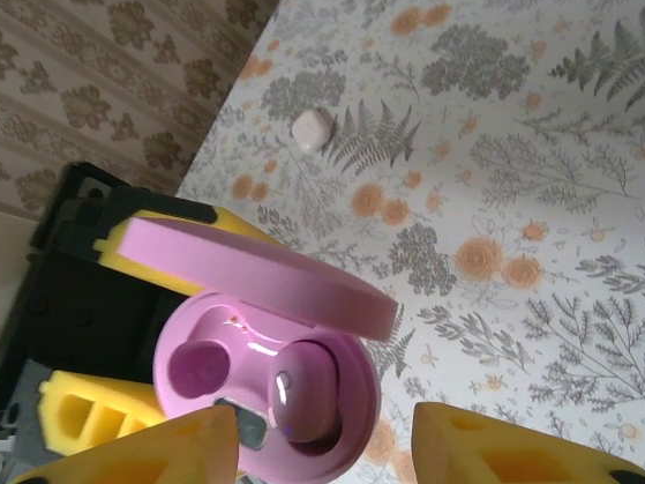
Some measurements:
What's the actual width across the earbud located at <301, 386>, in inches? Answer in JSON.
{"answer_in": 0.6}

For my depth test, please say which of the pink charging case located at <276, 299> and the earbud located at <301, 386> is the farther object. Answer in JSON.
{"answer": "earbud"}

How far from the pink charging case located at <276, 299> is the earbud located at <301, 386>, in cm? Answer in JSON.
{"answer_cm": 3.1}

